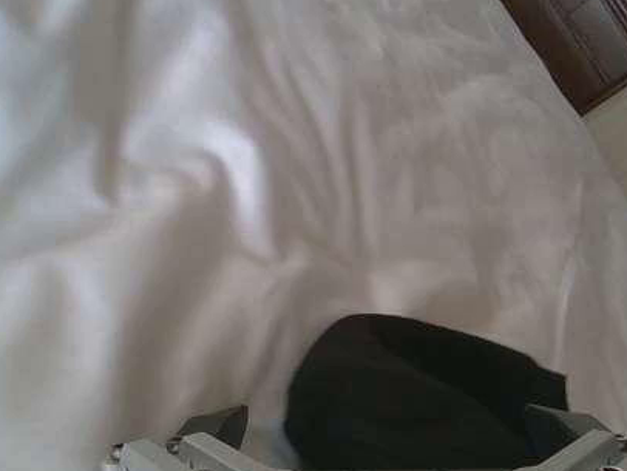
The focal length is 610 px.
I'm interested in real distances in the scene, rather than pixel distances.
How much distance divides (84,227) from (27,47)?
69mm

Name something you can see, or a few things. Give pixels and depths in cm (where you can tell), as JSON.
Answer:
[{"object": "white duvet", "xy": [167, 209], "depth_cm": 24.6}, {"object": "bunched black cloth", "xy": [414, 394]}]

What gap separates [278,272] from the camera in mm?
268

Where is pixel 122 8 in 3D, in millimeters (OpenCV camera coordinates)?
(-86, -103, 290)

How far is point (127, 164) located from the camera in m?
0.25

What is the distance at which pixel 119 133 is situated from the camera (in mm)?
255

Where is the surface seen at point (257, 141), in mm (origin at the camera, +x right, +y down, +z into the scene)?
(-27, -46, 304)

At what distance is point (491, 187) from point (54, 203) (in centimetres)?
45.5

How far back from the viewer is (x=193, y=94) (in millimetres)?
295

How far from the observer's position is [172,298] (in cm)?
21.8

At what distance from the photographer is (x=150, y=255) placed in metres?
0.23

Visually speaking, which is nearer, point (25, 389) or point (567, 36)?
point (25, 389)

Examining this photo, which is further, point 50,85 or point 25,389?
point 50,85

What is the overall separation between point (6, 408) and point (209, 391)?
0.208 feet

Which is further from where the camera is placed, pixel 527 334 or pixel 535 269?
pixel 535 269

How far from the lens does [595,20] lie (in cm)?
256.4

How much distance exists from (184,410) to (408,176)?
0.27 m

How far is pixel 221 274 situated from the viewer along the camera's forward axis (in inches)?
9.55
